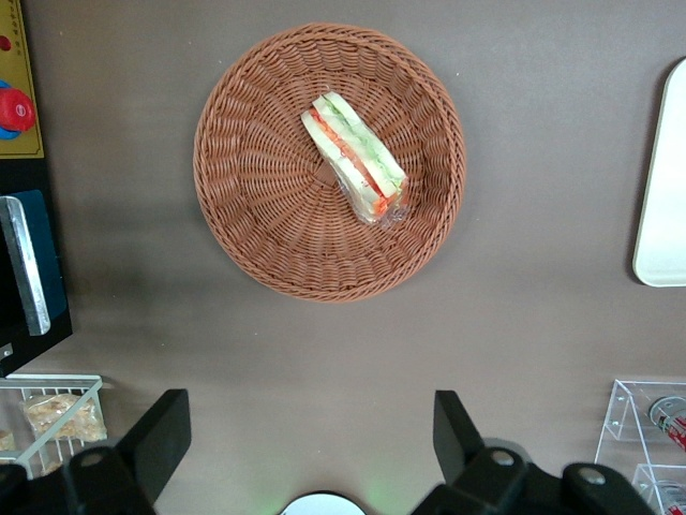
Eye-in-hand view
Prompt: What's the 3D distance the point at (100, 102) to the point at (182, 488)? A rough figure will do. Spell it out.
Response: Fifty-eight centimetres.

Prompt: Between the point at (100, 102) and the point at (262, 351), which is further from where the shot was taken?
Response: The point at (262, 351).

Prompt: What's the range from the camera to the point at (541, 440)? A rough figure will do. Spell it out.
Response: Sixty centimetres.

